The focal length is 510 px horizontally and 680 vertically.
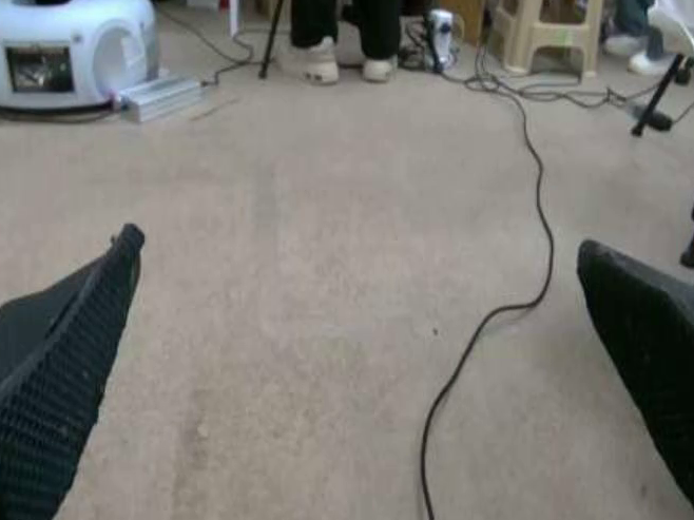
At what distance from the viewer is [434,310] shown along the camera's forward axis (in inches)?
34.90

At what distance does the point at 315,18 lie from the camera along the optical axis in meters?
1.713

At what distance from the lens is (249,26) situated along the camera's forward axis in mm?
2314

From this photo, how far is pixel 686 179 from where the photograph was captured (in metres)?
1.374

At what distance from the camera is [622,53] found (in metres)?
2.265

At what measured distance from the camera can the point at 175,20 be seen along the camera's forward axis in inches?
93.62

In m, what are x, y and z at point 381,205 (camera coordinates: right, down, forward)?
(0.075, -0.090, 1.163)

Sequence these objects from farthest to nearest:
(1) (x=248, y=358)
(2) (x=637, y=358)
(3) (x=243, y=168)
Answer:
(3) (x=243, y=168)
(1) (x=248, y=358)
(2) (x=637, y=358)

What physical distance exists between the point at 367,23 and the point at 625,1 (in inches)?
47.96

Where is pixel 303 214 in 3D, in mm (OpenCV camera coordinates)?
(-95, -71, 1109)

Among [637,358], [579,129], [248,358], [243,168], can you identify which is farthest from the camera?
[579,129]

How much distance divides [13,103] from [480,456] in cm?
139.9

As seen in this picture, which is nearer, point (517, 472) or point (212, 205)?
point (517, 472)

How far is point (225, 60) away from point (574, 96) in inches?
49.09

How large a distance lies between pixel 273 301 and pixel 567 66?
165.3 cm

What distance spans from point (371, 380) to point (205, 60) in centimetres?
147.4

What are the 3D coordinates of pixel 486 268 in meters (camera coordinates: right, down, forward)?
(0.262, 0.013, 0.994)

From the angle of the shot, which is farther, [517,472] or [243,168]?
[243,168]

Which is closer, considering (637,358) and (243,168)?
(637,358)

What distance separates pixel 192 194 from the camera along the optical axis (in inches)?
45.13

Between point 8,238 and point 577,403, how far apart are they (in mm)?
1024

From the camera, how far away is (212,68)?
1842 millimetres

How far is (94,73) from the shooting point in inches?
55.15
